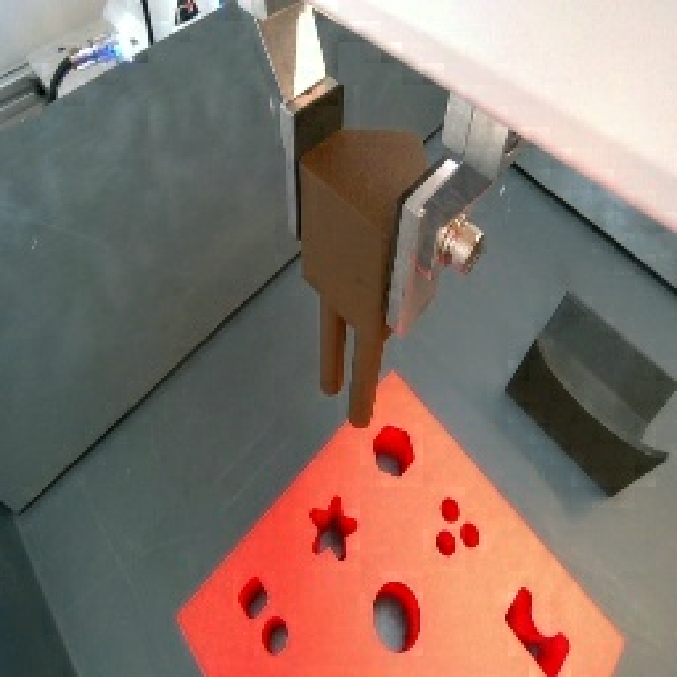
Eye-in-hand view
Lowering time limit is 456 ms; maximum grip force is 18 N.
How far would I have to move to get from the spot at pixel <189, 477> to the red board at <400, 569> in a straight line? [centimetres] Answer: 20.4 cm
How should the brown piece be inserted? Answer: Line up its pegs with the matching holes, then lower gently.
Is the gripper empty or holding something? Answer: The gripper is holding a brown block with pegs pointing down.
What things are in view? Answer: There is a gripper, a brown pegged block, a red board with shaped holes, a dark block with a curved side, and grey panels.
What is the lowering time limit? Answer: 456 ms
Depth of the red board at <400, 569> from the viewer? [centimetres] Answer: 31.2 cm
